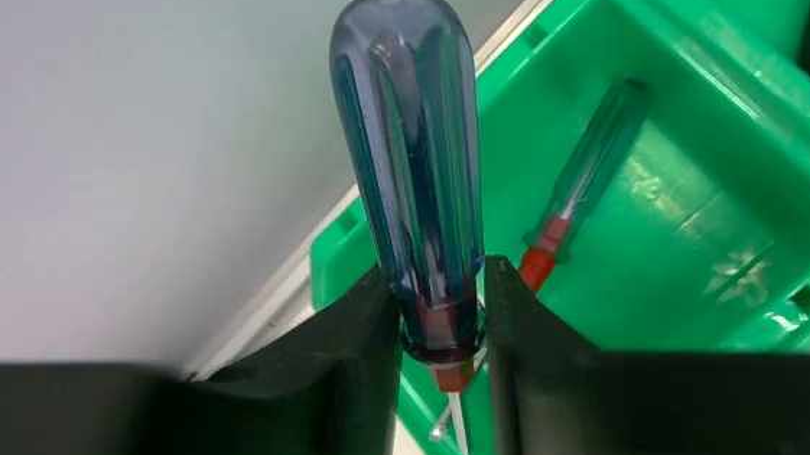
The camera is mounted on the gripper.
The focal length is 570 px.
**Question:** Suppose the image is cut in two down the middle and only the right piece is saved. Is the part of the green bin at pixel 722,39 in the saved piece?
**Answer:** yes

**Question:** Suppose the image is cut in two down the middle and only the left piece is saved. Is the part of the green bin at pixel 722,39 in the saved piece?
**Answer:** no

